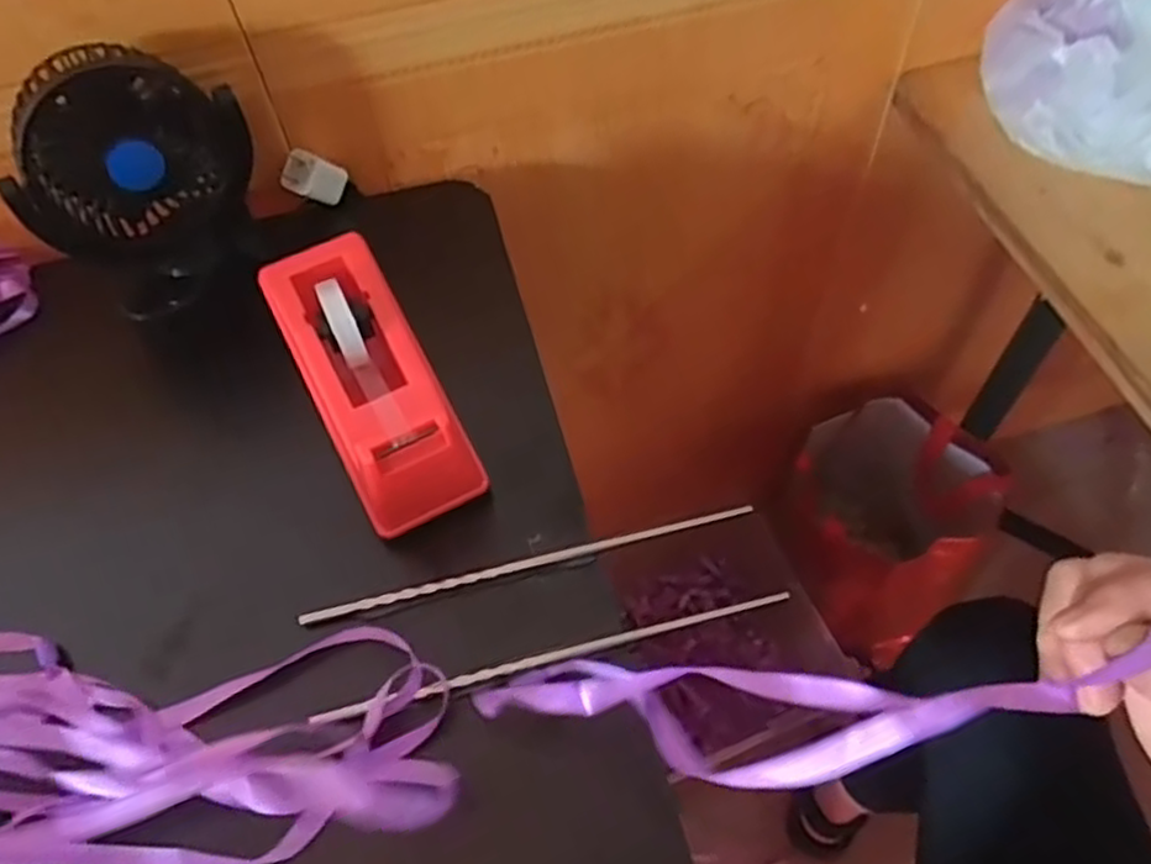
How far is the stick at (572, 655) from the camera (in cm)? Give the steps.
Edges: (311, 721), (790, 594)
True size ≈ 22.4 cm
Size in the image = √((790 - 311)² + (721 - 594)²) = 496 px
Focal length ≈ 830 px
Depth = focal length × true size / size in the image = 830 × 22.4 / 496 = 37.5 cm
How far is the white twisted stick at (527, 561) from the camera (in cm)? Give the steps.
Edges: (298, 621), (753, 509)
True size ≈ 22.6 cm
Size in the image = √((753 - 298)² + (621 - 509)²) = 469 px
Depth = focal length × true size / size in the image = 830 × 22.6 / 469 = 40.0 cm
